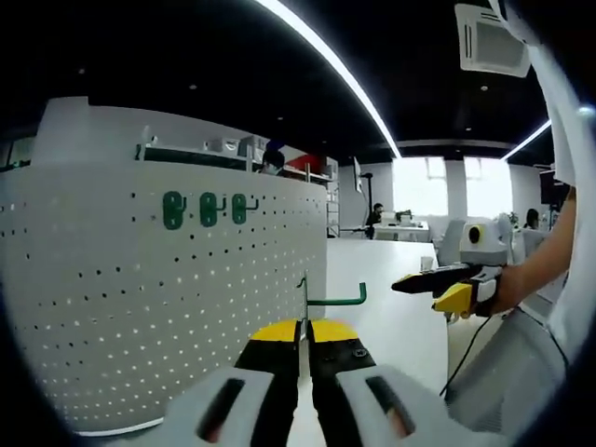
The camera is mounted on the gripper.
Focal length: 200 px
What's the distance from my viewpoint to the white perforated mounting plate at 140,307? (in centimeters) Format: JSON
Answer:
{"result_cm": 15.6}
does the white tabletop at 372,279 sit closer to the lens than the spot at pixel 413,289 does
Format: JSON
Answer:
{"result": false}
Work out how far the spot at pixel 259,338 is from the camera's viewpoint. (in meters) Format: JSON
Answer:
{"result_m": 0.082}
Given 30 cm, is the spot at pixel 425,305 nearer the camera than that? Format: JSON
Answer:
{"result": false}
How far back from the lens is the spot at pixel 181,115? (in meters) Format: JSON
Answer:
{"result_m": 2.156}
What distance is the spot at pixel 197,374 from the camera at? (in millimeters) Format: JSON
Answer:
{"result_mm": 207}
